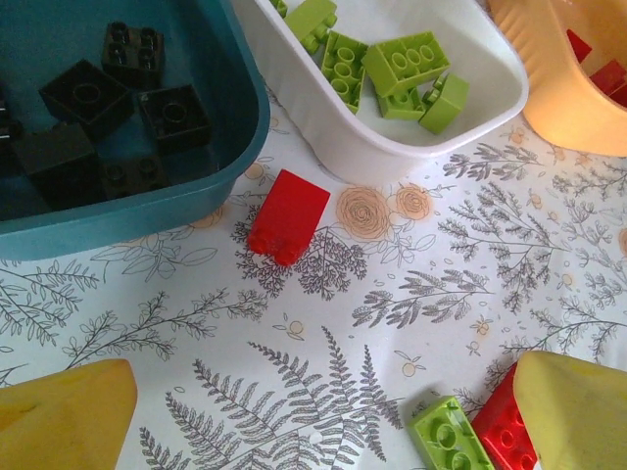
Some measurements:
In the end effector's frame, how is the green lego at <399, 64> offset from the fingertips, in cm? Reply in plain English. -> The fingertips will meet the green lego at <399, 64> after a gripper-frame move of 5.6 centimetres to the right, 6.4 centimetres up and 23.0 centimetres forward.
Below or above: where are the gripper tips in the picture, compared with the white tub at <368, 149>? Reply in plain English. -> The gripper tips appear below the white tub at <368, 149> in the picture.
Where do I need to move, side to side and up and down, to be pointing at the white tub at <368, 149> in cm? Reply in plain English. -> Move the gripper 2.6 centimetres to the right and 2.3 centimetres up.
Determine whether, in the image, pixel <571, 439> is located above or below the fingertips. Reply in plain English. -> Pixel <571, 439> appears below the fingertips in the image.
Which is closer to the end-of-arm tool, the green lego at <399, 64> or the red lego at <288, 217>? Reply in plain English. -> It's the red lego.
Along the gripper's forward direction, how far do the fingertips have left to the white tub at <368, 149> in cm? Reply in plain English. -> 14.2 centimetres ahead.
